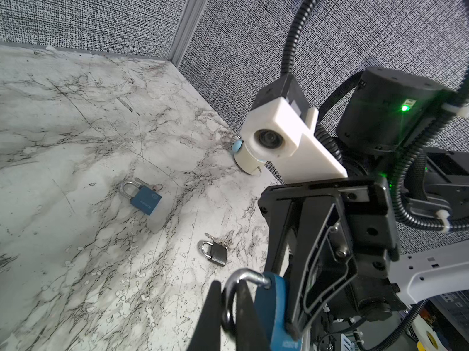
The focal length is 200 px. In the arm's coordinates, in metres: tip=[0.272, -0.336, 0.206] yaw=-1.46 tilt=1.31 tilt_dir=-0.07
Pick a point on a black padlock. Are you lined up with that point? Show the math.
Black padlock: at (215, 256)
Spot straight below the gripper: (225, 293)
Error right in the picture ≈ 0.110 m (as if seen from straight overhead; perspective puts the point's pixel left of the landing spot)
Error up in the picture ≈ 0.119 m
Picture right, in the arm's axes = (cos(yaw), sin(yaw)) = (cos(-1.46), sin(-1.46)) = (0.111, -0.994)
Picture up, in the arm's axes = (-sin(yaw), cos(yaw)) = (0.994, 0.111)
Move = error right × picture right + error up × picture up = 0.110 × (0.111, -0.994) + 0.119 × (0.994, 0.111) = (0.130, -0.096) m
New position = tip + move = (0.272, -0.336) + (0.130, -0.096) = (0.402, -0.432) m
Distance to move = √(0.130² + (-0.096)²) = 0.162 m
Lined up (within 0.02 m)? 0.162 ≥ 0.02, so no
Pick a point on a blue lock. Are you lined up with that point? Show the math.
Blue lock: at (145, 200)
Spot straight below the gripper: (225, 293)
Error right in the picture ≈ -0.025 m
Error up in the picture ≈ 0.168 m
Picture right, in the arm's axes = (cos(yaw), sin(yaw)) = (cos(-1.46), sin(-1.46)) = (0.111, -0.994)
Picture up, in the arm's axes = (-sin(yaw), cos(yaw)) = (0.994, 0.111)
Move = error right × picture right + error up × picture up = -0.025 × (0.111, -0.994) + 0.168 × (0.994, 0.111) = (0.164, 0.043) m
New position = tip + move = (0.272, -0.336) + (0.164, 0.043) = (0.436, -0.293) m
Distance to move = √(0.164² + 0.043²) = 0.170 m
Lined up (within 0.02 m)? 0.170 ≥ 0.02, so no
